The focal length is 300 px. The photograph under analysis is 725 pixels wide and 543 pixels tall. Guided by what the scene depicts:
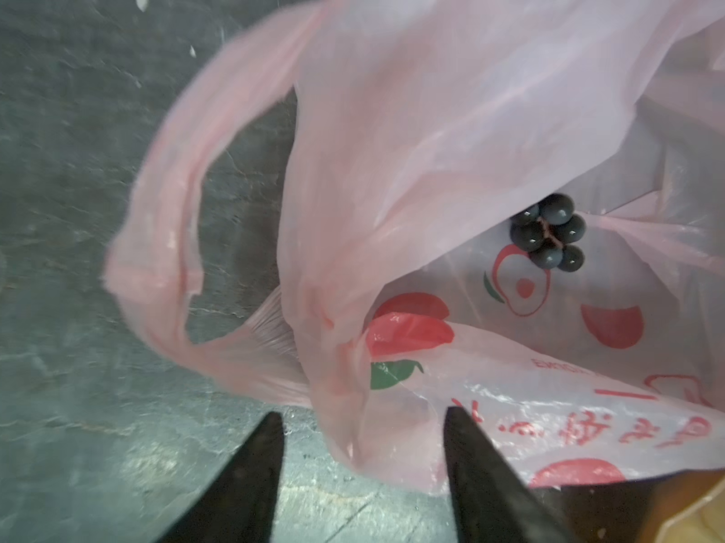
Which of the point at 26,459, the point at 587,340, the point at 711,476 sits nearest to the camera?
the point at 26,459

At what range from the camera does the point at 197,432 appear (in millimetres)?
152

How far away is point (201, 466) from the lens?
152 millimetres

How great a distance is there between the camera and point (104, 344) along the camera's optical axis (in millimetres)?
143

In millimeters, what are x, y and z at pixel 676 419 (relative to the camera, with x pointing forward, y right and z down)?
(125, 128, 56)

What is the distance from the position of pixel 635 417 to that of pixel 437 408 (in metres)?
0.080

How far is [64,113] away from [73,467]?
0.152 m

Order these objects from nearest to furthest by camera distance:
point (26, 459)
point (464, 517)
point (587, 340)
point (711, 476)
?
point (464, 517), point (26, 459), point (711, 476), point (587, 340)

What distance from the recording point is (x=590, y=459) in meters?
0.136

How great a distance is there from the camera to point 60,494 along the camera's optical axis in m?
0.136

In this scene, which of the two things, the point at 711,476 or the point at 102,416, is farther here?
the point at 711,476

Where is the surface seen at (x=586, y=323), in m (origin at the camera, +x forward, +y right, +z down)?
(0.230, 0.169, 0.037)

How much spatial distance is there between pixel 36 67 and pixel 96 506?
19.0cm

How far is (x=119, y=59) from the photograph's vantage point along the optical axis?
15.0 cm

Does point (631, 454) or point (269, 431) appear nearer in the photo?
point (269, 431)

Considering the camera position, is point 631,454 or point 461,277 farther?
point 461,277

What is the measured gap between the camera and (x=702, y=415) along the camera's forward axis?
12.5 centimetres

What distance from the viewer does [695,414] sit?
12.5 cm

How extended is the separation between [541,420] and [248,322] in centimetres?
14.2

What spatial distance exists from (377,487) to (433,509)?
4.0 cm

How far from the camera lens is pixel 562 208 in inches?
7.14

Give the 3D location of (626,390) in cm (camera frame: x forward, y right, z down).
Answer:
(12.8, 11.0, 4.6)

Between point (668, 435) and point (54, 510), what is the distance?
26.2 centimetres
